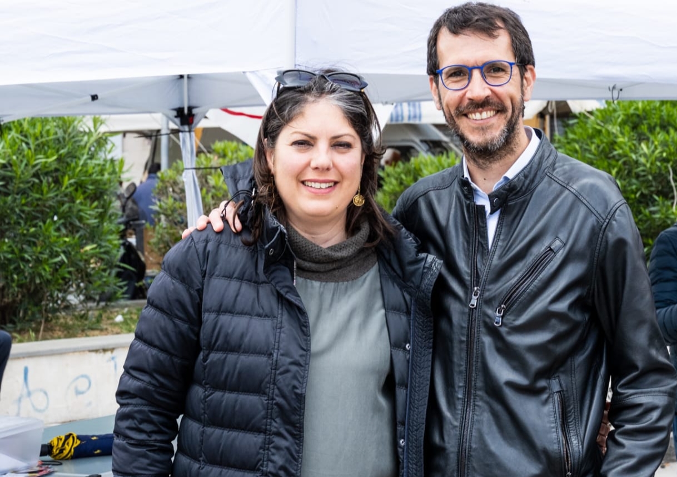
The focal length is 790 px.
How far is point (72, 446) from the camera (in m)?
3.31
